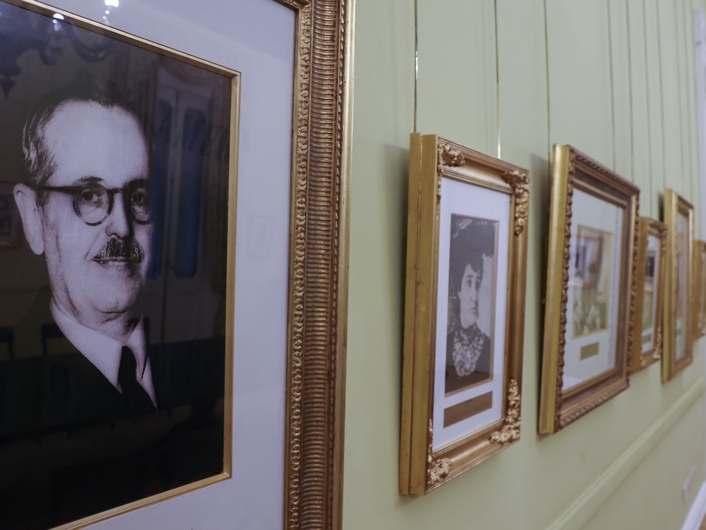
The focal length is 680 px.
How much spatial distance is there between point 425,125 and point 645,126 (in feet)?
7.24

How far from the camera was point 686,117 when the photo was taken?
4.29 metres

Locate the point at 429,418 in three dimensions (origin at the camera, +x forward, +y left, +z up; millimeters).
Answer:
(1217, -139, -278)

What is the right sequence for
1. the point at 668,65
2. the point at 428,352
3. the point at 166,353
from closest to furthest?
the point at 166,353 → the point at 428,352 → the point at 668,65

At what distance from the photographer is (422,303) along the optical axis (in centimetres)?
121

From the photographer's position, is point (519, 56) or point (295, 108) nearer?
point (295, 108)

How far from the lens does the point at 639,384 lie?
301 cm

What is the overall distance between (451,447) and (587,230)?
106 cm

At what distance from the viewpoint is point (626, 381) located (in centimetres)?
255

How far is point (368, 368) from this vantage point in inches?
45.7

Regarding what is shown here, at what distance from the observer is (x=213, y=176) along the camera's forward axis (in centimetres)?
80

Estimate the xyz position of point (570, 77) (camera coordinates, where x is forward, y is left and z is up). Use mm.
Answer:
(2144, -683, 587)

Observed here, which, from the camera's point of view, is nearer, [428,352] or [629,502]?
[428,352]

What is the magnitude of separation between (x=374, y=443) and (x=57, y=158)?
2.40 ft

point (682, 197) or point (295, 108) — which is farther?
point (682, 197)

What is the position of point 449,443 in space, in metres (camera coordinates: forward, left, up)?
(1.31, -0.19, -0.35)

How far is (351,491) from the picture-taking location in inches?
43.4

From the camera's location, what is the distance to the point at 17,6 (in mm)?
618

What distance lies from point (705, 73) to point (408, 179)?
541cm

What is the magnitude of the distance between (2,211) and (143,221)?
5.7 inches

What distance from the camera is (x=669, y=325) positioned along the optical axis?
11.2 ft

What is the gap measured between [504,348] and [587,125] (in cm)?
110

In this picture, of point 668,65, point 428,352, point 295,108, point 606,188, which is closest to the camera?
point 295,108
